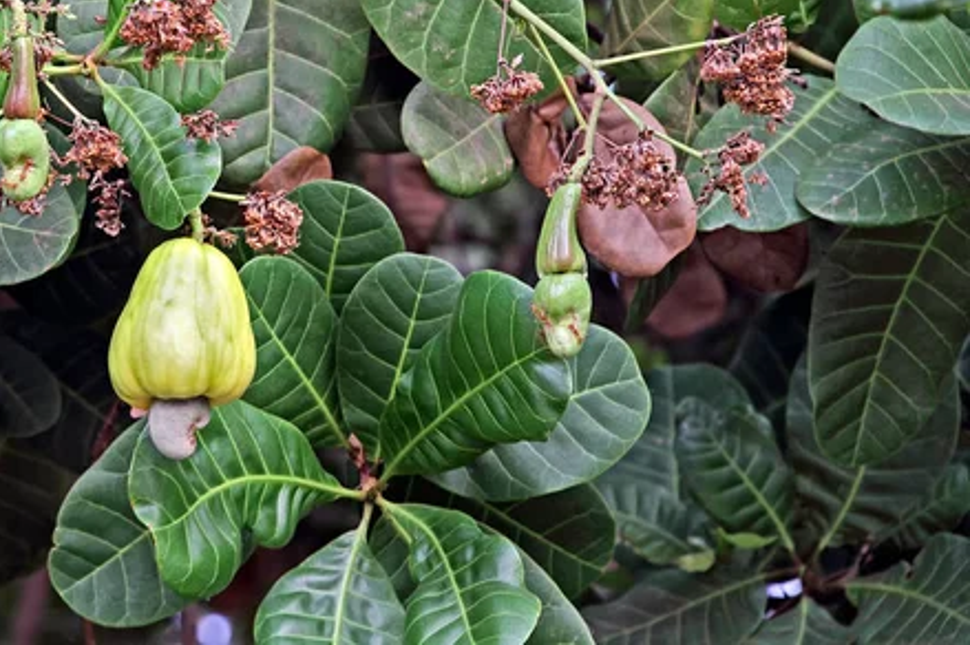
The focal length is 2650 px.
Question: Estimate the distance between the camera and the drooping leaf @ (x=290, y=23). Use m.
Answer: 1.45

Question: Tell me how far into the scene the dried flower cluster @ (x=175, y=23) sits, measured from the camera. Use m.
Answer: 1.21

Question: Distance of the brown dried inflorescence @ (x=754, y=71) from the lens? Use m.
Answer: 1.30

Question: Does the brown dried inflorescence @ (x=754, y=71) stretch wider than 0.03m? True or false?
Answer: true

